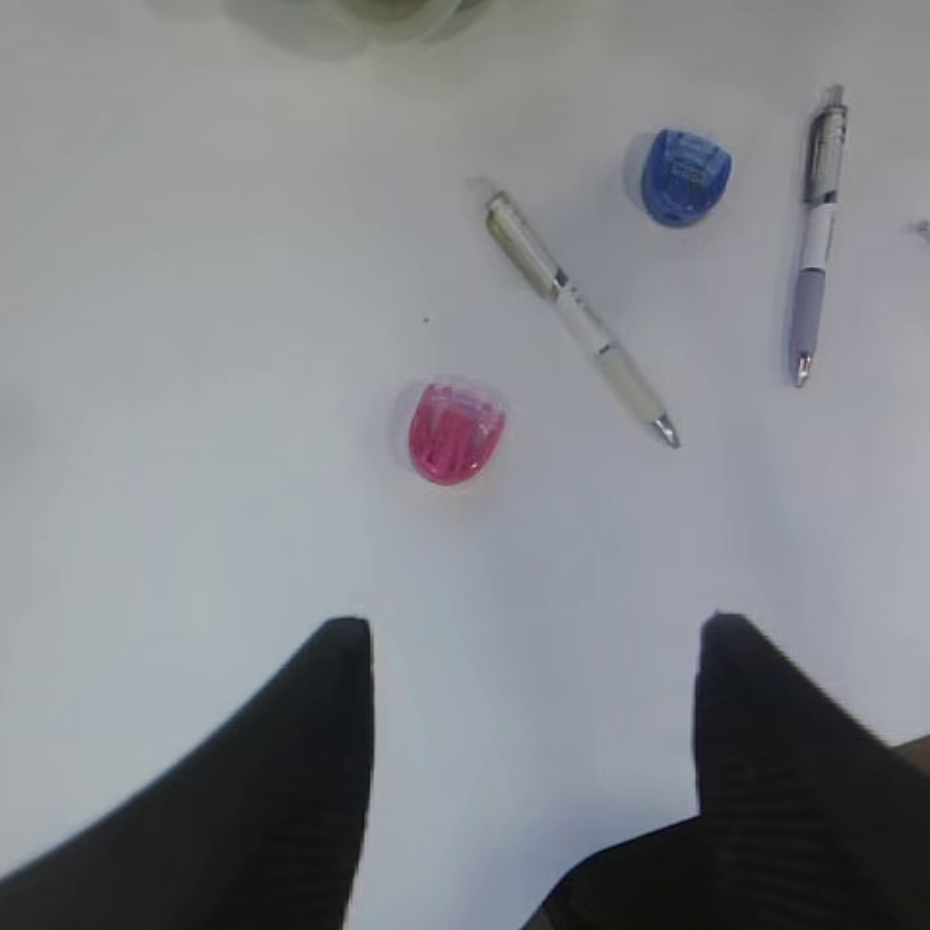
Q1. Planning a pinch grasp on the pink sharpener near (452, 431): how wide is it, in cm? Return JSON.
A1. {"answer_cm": 4.0}

